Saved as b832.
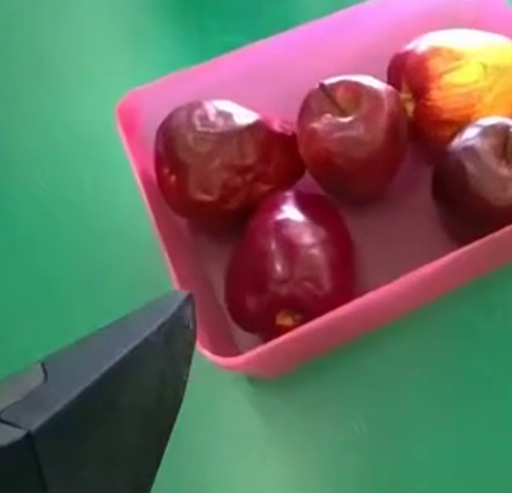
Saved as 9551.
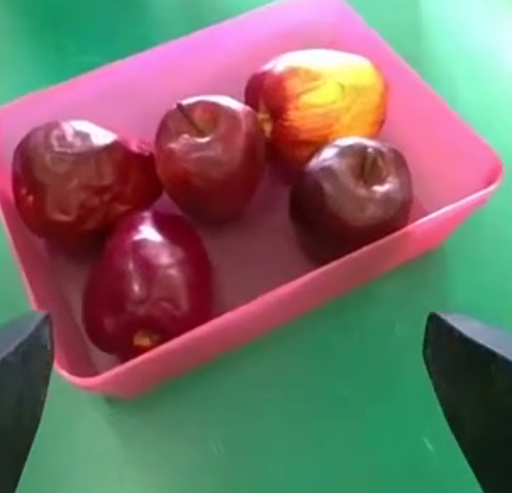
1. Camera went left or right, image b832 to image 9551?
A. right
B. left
A
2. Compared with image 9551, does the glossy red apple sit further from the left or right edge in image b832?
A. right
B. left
B
